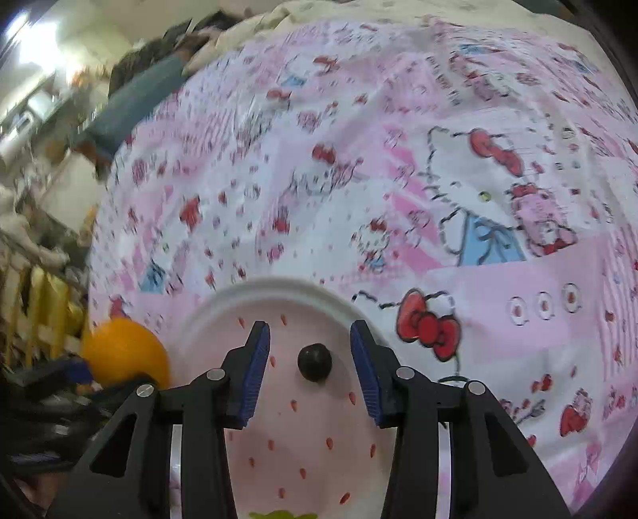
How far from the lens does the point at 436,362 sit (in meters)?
0.12

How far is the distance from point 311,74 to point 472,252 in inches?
14.11

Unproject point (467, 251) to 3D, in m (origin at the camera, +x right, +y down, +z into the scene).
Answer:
(0.101, -0.009, 0.133)

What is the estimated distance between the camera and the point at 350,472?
11.0 centimetres

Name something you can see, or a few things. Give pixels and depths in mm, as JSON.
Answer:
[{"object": "dark grape", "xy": [314, 361], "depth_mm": 145}, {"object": "orange", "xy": [125, 351], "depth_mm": 107}, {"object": "plate", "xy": [280, 290], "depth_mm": 165}]

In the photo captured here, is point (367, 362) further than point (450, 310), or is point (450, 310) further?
point (450, 310)

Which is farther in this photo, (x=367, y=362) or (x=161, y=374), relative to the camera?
(x=161, y=374)

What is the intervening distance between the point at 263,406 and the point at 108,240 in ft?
1.29

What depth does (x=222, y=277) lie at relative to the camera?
210mm

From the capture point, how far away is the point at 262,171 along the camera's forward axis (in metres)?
0.23

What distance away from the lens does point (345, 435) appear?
0.13m

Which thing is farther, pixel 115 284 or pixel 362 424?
pixel 115 284

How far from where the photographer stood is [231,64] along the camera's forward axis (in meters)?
0.40

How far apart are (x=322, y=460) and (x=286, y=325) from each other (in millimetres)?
100

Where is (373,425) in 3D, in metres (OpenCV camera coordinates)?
(0.038, 0.094, 0.120)

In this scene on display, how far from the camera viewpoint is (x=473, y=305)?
11.9cm

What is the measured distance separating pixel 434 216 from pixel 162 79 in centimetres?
69.2

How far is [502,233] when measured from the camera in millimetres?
126
